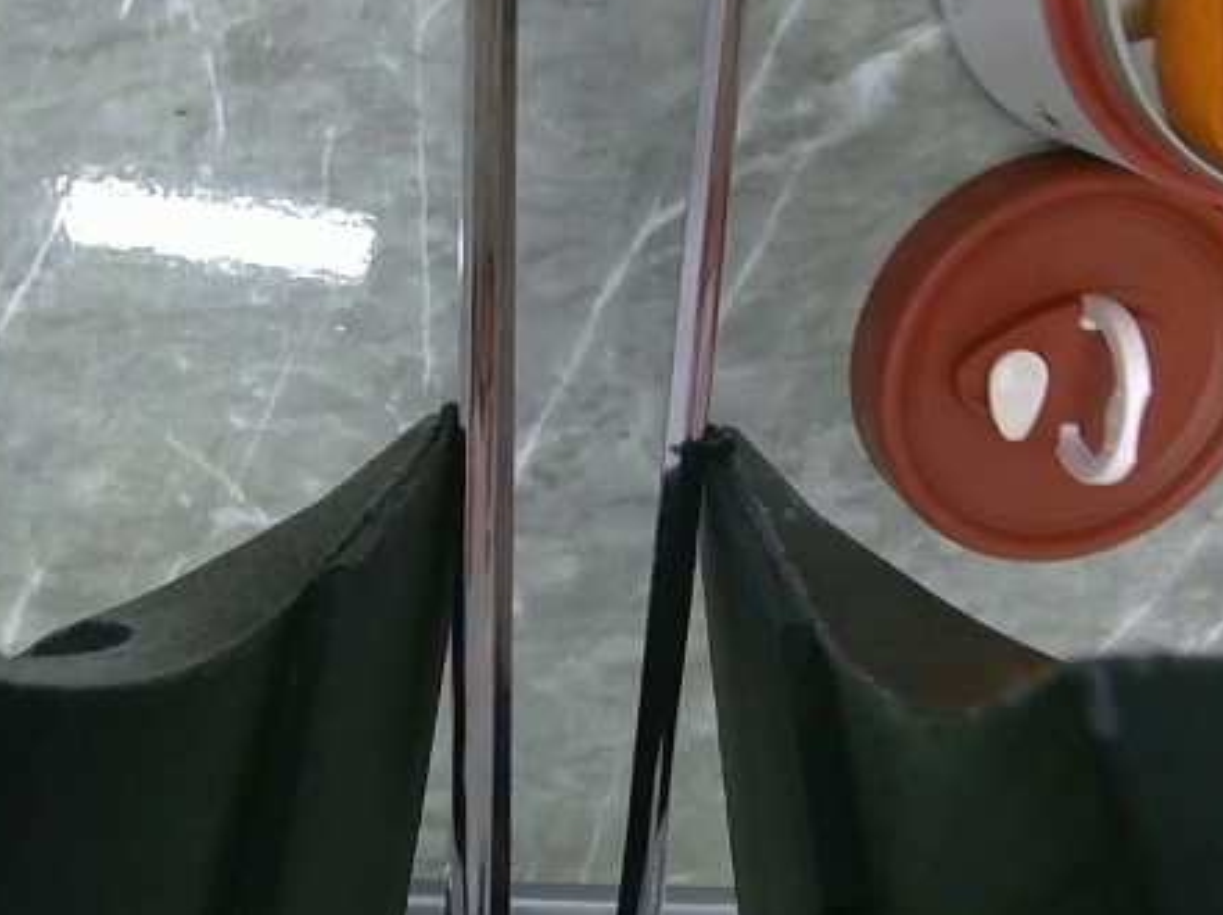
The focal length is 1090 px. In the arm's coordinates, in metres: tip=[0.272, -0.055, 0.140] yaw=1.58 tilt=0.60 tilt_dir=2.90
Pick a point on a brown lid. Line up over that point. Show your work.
Brown lid: pixel (1069, 328)
Going straight down, the gripper lands at: (520, 231)
Gap right in the picture ≈ 0.141 m
Gap up in the picture ≈ -0.025 m
Picture right, in the arm's axes = (cos(yaw), sin(yaw)) = (cos(1.58), sin(1.58)) = (-0.009, 1.000)
Picture up, in the arm's axes = (-sin(yaw), cos(yaw)) = (-1.000, -0.009)
Move = gap right × picture right + gap up × picture up = 0.141 × (-0.009, 1.000) + (-0.025) × (-1.000, -0.009) = (0.024, 0.141) m
New position = tip + move = (0.272, -0.055) + (0.024, 0.141) = (0.296, 0.086) m
Distance to move = √(0.024² + 0.141²) = 0.143 m
Already lined up (within 0.02 m)? 0.143 ≥ 0.02, so no
